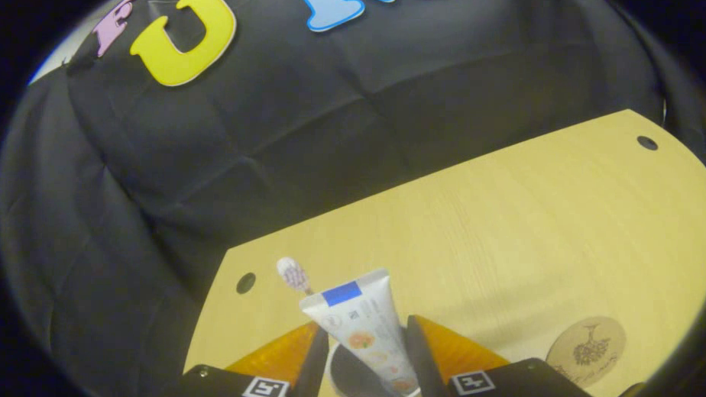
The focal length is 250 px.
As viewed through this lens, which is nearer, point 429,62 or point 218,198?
point 429,62

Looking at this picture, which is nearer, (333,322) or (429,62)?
(333,322)

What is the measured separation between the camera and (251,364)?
3.16 inches

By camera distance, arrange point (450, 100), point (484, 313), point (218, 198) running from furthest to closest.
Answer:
point (218, 198)
point (450, 100)
point (484, 313)

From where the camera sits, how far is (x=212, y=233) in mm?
639

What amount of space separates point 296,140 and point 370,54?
9.88 inches

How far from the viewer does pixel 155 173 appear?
52.8 cm

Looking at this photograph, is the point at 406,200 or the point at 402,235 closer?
the point at 402,235

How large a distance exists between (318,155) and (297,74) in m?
0.201

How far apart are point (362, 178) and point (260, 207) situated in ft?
0.887

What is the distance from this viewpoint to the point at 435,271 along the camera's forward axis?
28.4cm

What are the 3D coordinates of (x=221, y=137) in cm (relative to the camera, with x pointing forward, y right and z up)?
(49.4, -30.1, 16.3)

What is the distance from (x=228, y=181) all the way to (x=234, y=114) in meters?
0.188

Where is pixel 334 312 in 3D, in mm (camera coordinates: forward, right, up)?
(102, -9, -60)

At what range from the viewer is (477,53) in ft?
1.130

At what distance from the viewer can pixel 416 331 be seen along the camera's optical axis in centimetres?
11.9

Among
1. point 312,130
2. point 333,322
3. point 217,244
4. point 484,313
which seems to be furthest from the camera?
point 217,244

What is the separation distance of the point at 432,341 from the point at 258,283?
1.328ft

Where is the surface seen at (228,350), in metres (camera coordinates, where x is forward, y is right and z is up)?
(0.294, -0.213, -0.282)

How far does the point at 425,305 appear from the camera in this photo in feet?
0.816

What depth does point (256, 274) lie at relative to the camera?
454mm

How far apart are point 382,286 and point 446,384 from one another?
59mm

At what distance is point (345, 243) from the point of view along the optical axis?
416 millimetres
